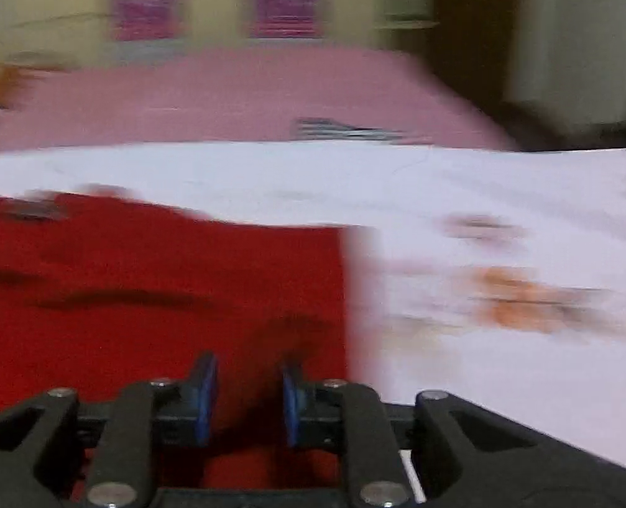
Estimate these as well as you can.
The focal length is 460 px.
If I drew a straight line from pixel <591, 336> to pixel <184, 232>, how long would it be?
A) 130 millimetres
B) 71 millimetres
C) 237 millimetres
C
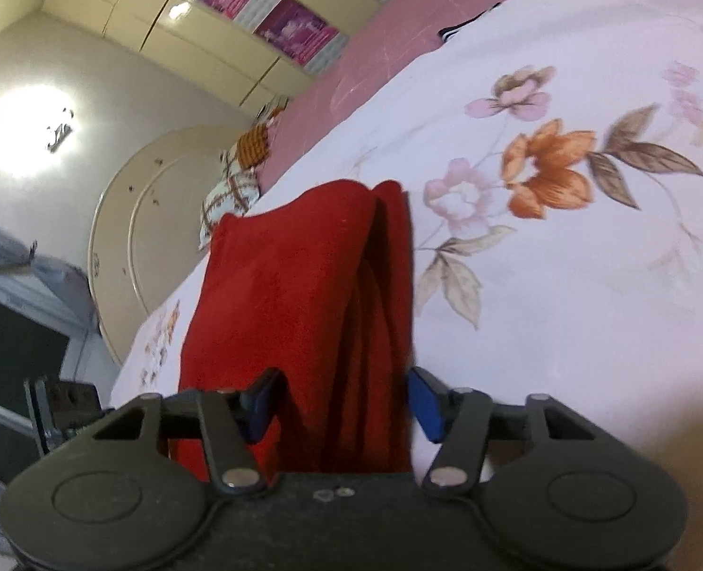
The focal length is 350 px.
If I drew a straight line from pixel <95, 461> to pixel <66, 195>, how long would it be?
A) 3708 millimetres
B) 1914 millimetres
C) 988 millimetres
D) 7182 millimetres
B
